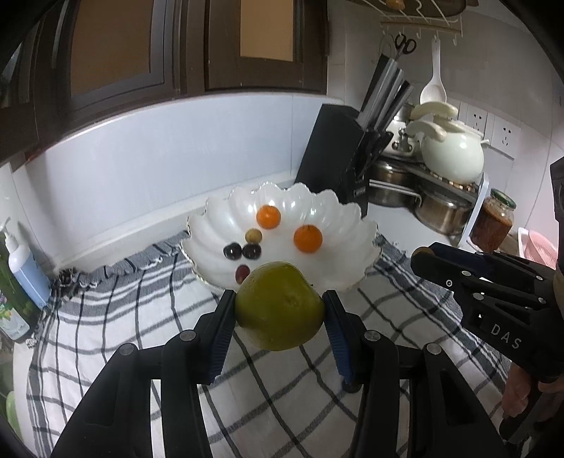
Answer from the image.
| the large green fruit physical width | 1.5 inches |
| deeper object, the white scalloped bowl vs the checked cloth | The white scalloped bowl |
| distance the white scalloped bowl near (x=337, y=266) to the large green fruit near (x=281, y=312) | 9.4 inches |
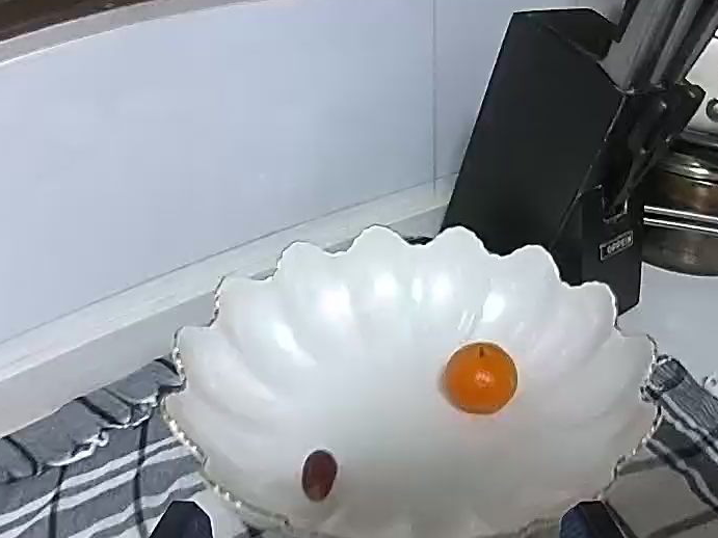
| the small orange near (x=482, y=378) physical width | 1.8 inches |
| deeper object, the white scalloped bowl vs the small orange near (x=482, y=378) | The white scalloped bowl |
| distance the white scalloped bowl near (x=331, y=350) to the small orange near (x=482, y=378) | 4.6 inches |
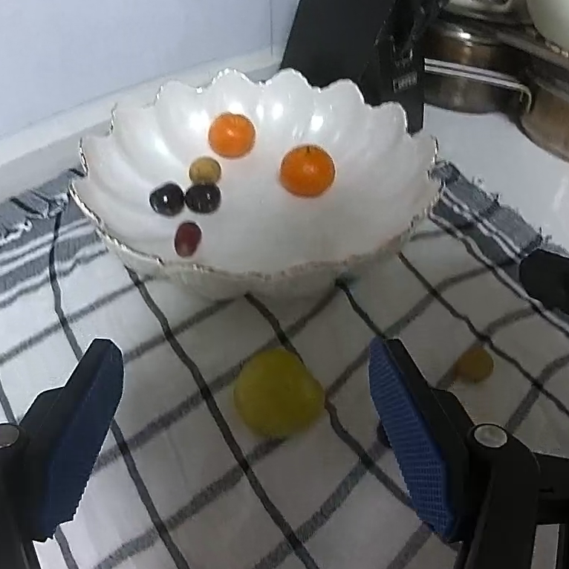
| the yellow-green fruit near (x=278, y=396) physical width | 1.7 inches |
| deeper object, the black knife block near (x=352, y=23) vs the yellow-green fruit near (x=278, y=396) | The black knife block |
| distance the white scalloped bowl near (x=270, y=241) to the black knife block near (x=352, y=23) | 9.0 inches |
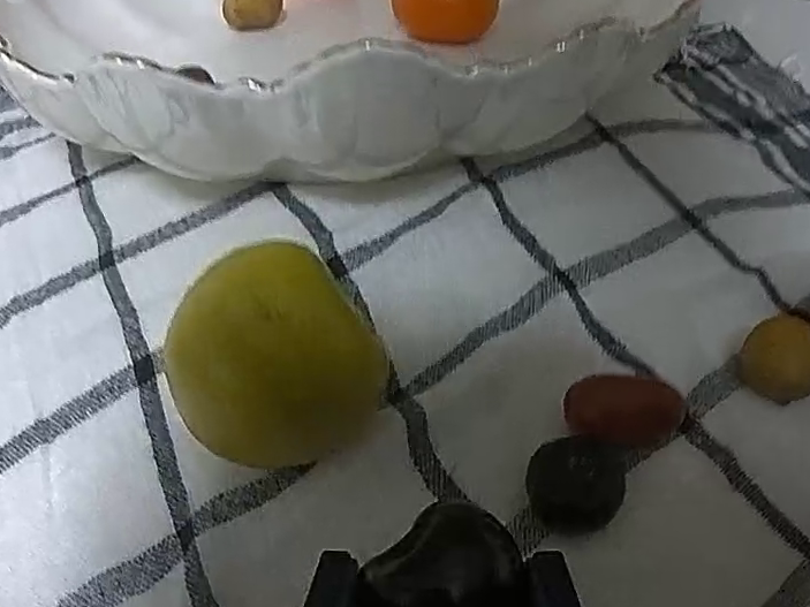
| deeper object, the white scalloped bowl vs the yellow-green fruit near (x=278, y=370) | The white scalloped bowl |
| distance the white scalloped bowl near (x=330, y=95) to the small yellow fruit near (x=784, y=359) | 5.1 inches |
